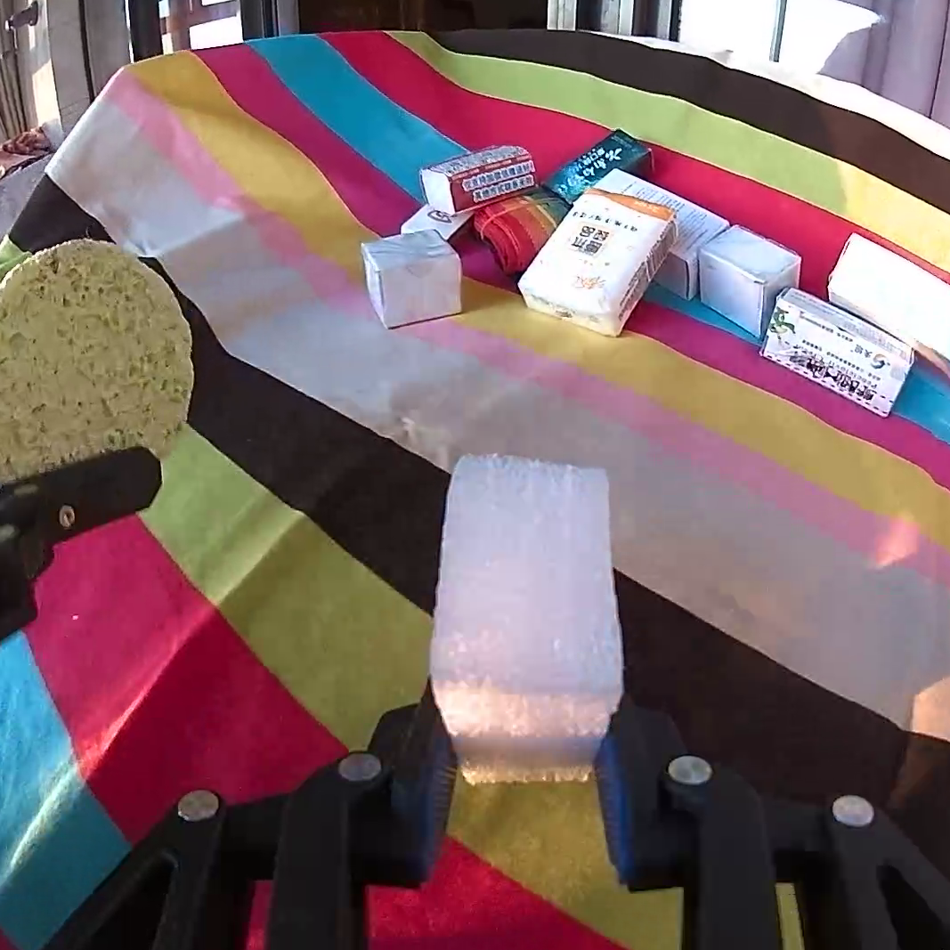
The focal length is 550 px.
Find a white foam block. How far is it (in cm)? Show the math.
Location: (526, 628)
Edge pixels: (434, 621), (618, 616)
Span in pixels = √((618 − 434)² + (621 − 616)²) = 184 px
Physical span ≈ 3.6 cm
Depth = focal length × physical span ÷ span in pixels = 550 × 3.6 ÷ 184 = 10.8 cm
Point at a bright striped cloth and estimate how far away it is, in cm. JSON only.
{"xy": [786, 521], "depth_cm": 18.9}
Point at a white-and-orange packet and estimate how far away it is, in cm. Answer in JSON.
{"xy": [595, 267], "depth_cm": 24.5}
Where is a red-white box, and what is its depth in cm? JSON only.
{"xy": [480, 178], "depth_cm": 27.9}
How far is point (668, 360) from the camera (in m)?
0.249
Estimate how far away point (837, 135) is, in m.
0.254
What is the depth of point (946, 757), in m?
0.129
